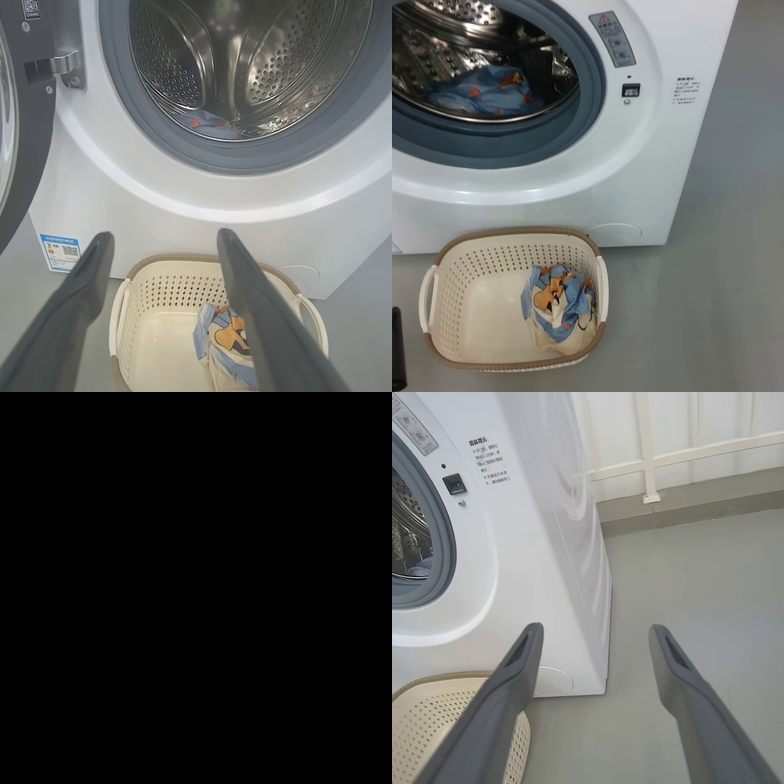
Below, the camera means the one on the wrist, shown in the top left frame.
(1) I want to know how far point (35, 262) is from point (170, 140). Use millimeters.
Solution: Somewhere around 410 millimeters.
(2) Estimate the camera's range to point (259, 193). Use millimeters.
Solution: Somewhere near 408 millimeters.
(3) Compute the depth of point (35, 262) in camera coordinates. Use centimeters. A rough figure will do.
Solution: 53 centimeters.
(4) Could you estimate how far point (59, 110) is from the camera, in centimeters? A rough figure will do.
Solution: That's 30 centimeters.
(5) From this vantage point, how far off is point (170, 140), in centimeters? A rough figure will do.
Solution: Its depth is about 35 centimeters.
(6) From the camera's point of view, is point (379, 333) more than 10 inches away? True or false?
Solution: True.
